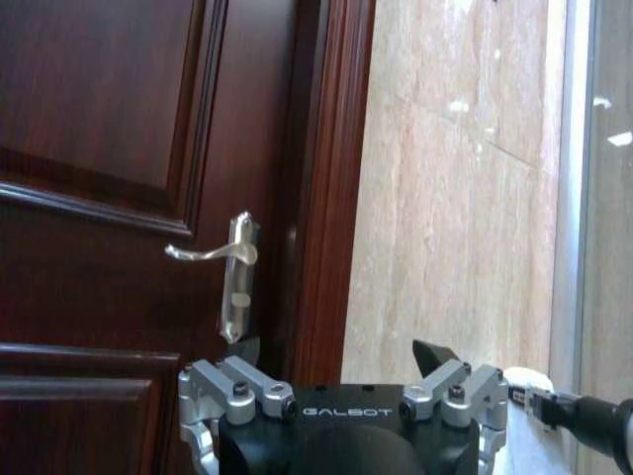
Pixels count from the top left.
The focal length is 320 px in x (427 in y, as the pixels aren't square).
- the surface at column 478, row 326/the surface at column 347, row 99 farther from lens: The surface at column 478, row 326
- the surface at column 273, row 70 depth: 0.506 metres
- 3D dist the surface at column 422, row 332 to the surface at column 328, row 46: 0.346 metres
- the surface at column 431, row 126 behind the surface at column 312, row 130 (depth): 0.079 metres
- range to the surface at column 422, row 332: 0.497 metres
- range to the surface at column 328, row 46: 0.440 metres
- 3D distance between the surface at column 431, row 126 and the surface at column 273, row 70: 0.263 metres
